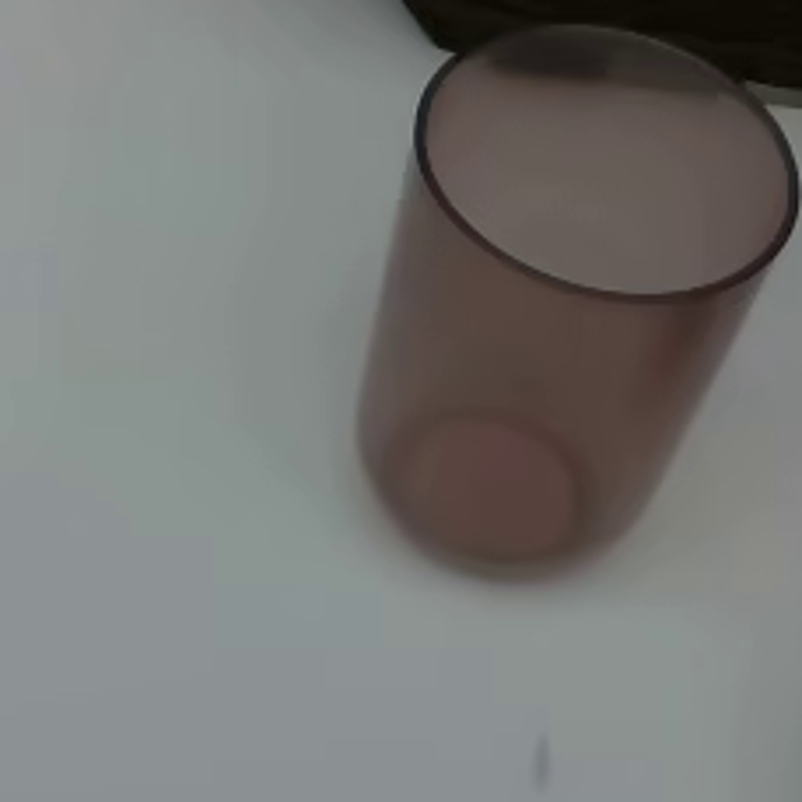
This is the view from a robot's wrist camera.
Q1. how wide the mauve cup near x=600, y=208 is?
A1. 0.061 m, roughly.

